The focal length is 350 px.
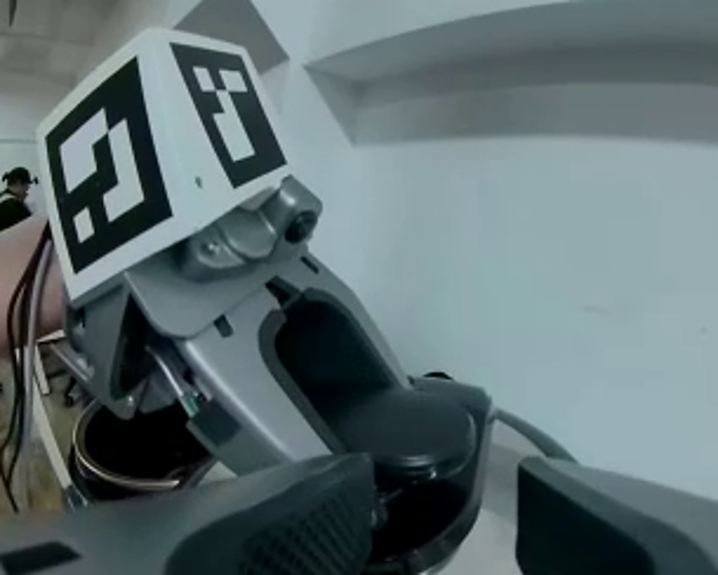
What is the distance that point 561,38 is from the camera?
43.0cm

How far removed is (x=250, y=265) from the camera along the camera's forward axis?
0.143m

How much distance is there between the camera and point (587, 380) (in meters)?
0.518

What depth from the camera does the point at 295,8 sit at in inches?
25.27

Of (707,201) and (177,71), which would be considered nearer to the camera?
(177,71)

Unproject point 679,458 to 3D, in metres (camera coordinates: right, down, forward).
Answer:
(0.520, 0.301, 0.410)

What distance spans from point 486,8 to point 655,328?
55.7 centimetres

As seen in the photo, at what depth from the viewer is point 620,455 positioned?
19.02 inches

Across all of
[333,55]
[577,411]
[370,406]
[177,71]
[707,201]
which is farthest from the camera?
[333,55]

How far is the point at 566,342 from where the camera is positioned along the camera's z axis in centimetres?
53.9

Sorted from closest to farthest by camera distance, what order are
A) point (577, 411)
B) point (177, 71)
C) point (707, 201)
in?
point (177, 71) < point (707, 201) < point (577, 411)

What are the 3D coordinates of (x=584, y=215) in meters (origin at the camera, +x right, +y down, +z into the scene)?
(0.360, -0.120, 0.492)

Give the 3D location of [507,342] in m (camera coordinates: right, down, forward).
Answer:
(0.272, 0.105, 0.618)

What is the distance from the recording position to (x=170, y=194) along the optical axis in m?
0.096

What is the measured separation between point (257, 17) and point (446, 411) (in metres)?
0.781

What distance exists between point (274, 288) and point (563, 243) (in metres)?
0.521

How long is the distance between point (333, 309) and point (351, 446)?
71 millimetres

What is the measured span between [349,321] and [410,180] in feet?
1.960

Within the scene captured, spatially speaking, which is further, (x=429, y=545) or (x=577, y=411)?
(x=577, y=411)

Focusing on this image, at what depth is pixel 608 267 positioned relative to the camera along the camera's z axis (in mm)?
475

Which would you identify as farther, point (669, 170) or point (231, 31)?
point (231, 31)

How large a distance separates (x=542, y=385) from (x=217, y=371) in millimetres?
613

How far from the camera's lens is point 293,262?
0.605ft
